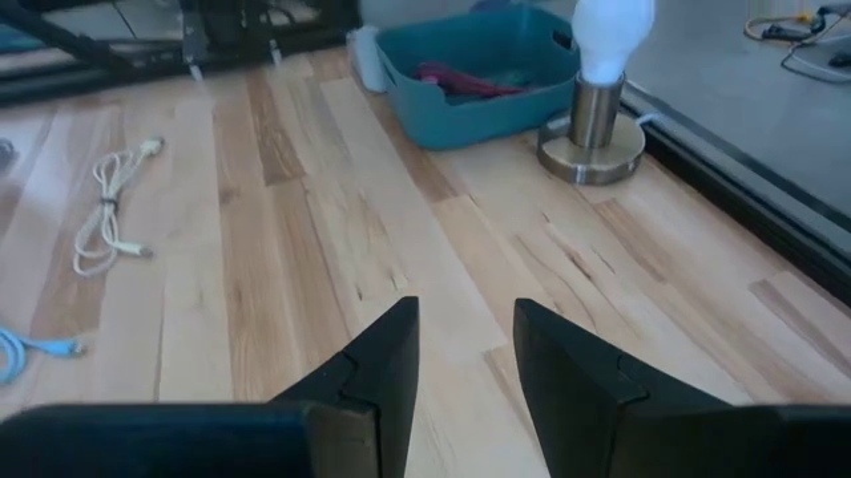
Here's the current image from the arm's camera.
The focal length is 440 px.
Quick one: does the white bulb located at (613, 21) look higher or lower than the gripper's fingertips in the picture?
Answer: higher
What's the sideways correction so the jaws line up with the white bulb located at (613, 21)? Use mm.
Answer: 125 right
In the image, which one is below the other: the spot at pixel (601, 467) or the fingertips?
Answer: the spot at pixel (601, 467)
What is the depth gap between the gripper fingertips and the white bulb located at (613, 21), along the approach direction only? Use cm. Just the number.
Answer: 25.4
